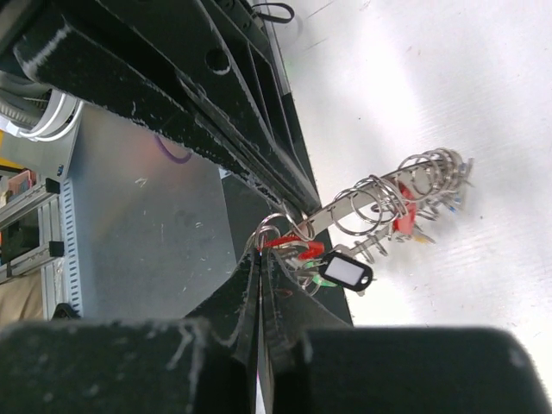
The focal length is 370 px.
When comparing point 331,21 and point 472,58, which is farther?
point 331,21

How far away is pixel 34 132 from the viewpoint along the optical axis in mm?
636

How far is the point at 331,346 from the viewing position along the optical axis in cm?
3.2

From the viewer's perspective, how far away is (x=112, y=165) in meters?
0.622

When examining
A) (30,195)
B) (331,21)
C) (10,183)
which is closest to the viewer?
(331,21)

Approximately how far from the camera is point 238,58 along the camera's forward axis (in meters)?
0.158

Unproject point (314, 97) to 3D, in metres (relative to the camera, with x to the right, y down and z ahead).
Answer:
(0.045, -0.129, 0.440)

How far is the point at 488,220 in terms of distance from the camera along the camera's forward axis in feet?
1.094

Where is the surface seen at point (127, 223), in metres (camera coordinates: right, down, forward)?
(-0.237, 0.027, 0.584)

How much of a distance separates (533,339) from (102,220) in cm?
59.8

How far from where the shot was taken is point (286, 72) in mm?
465

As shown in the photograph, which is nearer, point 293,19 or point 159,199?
point 293,19

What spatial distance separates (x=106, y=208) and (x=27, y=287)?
0.293 metres

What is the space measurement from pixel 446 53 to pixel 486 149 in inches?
4.15

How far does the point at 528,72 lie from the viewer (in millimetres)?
333

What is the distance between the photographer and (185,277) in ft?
1.661

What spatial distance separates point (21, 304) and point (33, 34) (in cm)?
81.6
